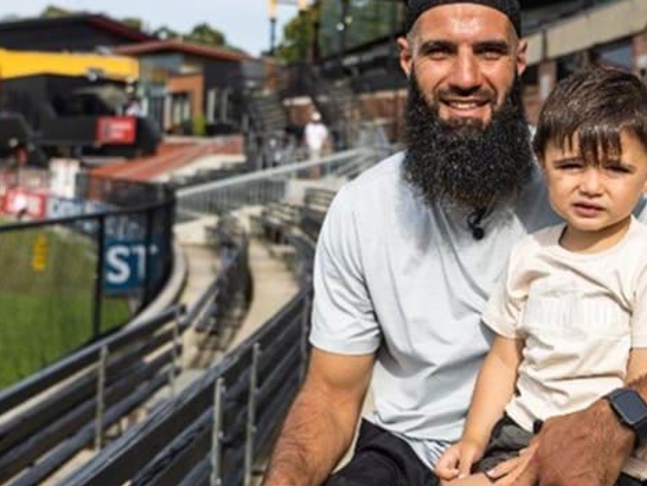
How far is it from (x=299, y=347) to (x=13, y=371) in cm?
349

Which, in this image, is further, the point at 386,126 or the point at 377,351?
the point at 386,126

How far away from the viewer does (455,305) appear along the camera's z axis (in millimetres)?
2794

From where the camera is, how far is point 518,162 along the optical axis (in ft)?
9.17

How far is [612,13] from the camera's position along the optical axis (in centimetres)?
1976

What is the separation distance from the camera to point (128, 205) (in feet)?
60.2

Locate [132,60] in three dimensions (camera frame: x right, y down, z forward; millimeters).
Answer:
(-10507, -10060, 61623)

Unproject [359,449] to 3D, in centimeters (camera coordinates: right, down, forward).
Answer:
(10, 56, 299)

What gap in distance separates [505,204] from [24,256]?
36.1 ft

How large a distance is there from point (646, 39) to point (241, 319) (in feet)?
32.3

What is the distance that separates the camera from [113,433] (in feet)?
22.3

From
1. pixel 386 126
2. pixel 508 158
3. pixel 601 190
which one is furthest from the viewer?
pixel 386 126

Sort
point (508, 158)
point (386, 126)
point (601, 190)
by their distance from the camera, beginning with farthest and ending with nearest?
point (386, 126) > point (508, 158) > point (601, 190)

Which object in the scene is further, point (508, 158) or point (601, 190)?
point (508, 158)

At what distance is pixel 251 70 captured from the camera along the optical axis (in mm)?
49286

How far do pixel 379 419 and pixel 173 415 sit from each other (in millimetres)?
990

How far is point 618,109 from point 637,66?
1736 cm

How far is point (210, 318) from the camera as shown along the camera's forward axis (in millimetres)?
10230

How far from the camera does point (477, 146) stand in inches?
110

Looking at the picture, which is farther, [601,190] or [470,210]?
[470,210]

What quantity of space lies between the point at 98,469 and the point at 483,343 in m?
1.06

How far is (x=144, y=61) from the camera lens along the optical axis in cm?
6808

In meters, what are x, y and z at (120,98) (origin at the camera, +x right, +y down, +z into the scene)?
(-10.81, -7.71, 59.50)
